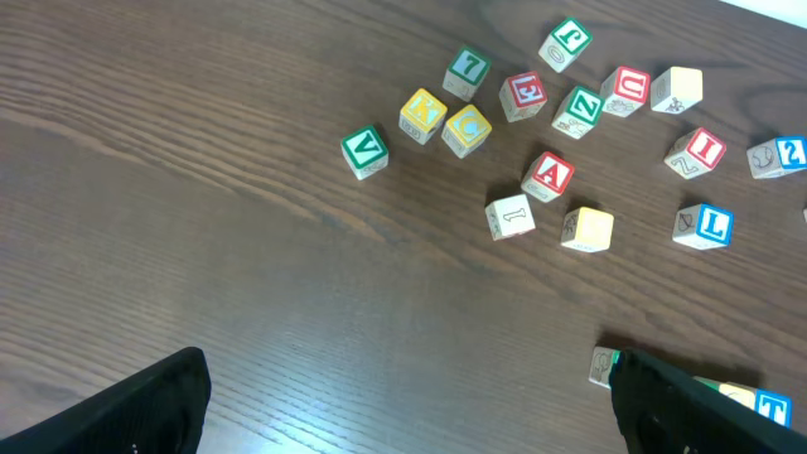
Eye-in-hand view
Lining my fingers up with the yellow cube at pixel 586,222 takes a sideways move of 15cm right.
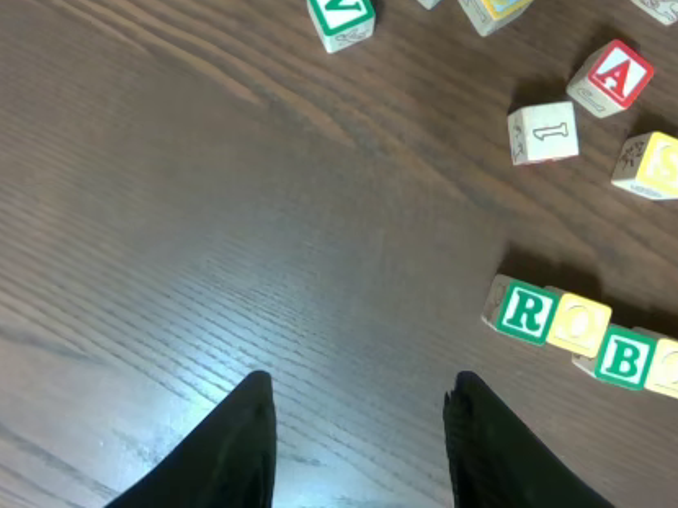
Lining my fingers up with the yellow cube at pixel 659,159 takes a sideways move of 17cm right.
